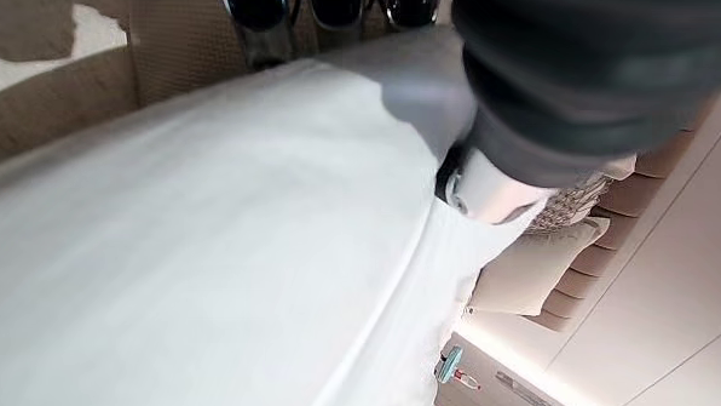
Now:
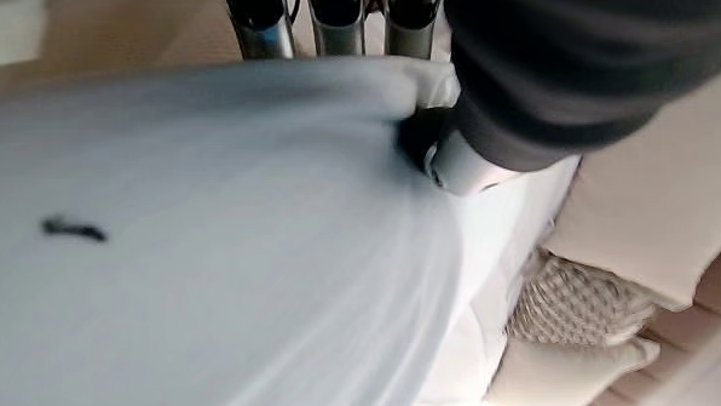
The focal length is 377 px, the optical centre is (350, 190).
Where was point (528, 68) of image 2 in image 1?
on the gripper
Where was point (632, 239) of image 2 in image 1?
hidden
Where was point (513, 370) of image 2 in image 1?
[494, 268]
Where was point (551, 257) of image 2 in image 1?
hidden
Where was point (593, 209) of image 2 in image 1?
hidden
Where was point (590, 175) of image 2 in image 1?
hidden
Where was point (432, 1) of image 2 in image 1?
on the gripper
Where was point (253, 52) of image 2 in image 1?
on the gripper
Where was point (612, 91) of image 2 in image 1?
on the gripper
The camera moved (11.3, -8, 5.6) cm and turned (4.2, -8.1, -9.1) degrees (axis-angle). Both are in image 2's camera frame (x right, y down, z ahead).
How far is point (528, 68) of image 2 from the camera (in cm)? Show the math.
Match in image 1: it moves with the camera, so can't triangulate
Depth by eye ≈ 6.7 cm
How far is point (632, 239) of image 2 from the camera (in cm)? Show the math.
Match in image 1: hidden, so can't triangulate
Depth by eye ≈ 72.1 cm
